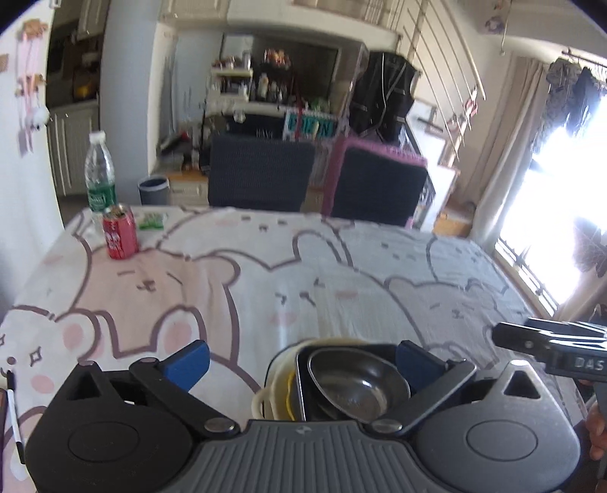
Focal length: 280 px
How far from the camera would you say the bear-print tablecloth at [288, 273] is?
Roughly 0.548 meters
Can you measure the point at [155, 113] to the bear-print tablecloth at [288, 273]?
Roughly 2.105 meters
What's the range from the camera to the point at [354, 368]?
Roughly 0.312 meters
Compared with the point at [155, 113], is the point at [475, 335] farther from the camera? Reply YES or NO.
NO
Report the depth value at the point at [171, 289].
Roughly 0.451 meters
